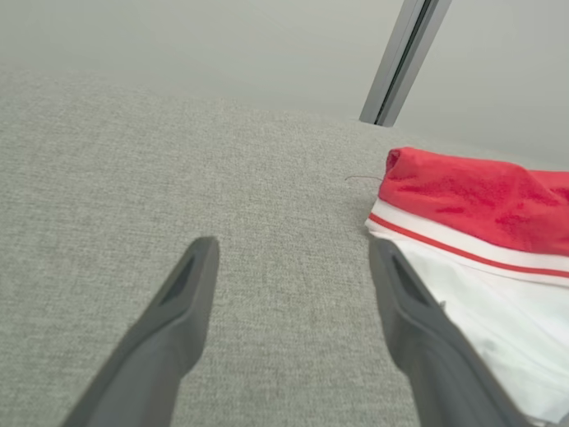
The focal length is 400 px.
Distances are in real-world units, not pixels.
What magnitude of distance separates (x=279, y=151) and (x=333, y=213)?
69 millimetres

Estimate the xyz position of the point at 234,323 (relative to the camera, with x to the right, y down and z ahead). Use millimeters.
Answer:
(-19, 42, 155)

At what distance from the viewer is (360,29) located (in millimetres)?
580

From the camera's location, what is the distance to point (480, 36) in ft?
1.931

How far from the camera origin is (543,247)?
0.659ft

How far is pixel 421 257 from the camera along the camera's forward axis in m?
0.190

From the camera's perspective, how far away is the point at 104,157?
221 mm

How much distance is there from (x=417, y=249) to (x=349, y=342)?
0.200ft

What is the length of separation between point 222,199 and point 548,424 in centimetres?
17.7

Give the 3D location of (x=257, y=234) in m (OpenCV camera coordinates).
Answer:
(-0.013, 0.010, 0.197)

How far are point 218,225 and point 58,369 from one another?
9.0cm

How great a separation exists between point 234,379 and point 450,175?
146 millimetres

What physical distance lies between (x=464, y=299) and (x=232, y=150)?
0.161 meters

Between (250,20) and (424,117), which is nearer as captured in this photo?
(250,20)

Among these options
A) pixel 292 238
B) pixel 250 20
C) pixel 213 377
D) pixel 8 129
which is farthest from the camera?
pixel 250 20

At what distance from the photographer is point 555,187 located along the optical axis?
215 millimetres

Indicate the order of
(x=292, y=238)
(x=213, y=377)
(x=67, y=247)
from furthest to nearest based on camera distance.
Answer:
(x=292, y=238), (x=67, y=247), (x=213, y=377)

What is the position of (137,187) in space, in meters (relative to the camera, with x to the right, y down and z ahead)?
(-0.073, -0.013, 0.206)

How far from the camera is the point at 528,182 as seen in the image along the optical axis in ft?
0.692

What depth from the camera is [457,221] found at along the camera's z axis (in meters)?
0.210

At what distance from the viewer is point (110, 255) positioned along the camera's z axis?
0.169m

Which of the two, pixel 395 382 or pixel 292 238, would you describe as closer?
pixel 395 382
